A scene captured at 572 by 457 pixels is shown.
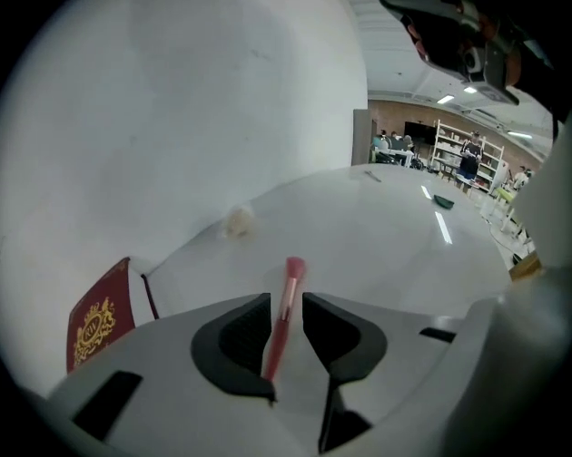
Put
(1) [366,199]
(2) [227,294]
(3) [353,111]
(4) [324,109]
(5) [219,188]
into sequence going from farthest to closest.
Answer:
(3) [353,111] > (4) [324,109] > (1) [366,199] > (5) [219,188] > (2) [227,294]

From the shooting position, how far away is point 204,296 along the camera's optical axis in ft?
0.41

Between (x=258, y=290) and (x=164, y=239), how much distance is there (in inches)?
6.37

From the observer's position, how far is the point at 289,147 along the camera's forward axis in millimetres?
338

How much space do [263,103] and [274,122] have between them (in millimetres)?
51

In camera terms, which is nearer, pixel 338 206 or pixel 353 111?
pixel 338 206

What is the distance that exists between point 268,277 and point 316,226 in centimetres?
10.3

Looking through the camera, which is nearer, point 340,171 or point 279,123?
point 279,123

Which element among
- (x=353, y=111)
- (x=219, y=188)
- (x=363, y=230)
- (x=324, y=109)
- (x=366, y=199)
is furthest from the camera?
(x=353, y=111)

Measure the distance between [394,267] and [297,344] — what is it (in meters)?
0.13

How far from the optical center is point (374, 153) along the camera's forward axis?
1.10 meters

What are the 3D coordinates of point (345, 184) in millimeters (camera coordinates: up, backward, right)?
(110, -318, 148)

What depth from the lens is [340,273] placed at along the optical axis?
136 millimetres

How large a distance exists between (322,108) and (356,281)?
1.941ft

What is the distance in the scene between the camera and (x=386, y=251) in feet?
0.49

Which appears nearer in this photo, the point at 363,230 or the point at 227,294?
the point at 227,294

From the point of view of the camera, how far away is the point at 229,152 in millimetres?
212

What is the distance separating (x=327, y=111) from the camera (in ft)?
1.47

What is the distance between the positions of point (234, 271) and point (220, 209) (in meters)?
0.13

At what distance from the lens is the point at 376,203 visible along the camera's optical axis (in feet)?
0.78

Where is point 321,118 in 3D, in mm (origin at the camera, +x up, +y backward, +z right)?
(420, -430, 137)

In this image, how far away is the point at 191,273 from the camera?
0.15 m

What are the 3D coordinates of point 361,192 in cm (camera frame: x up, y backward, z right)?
(7.9, -27.6, 16.8)
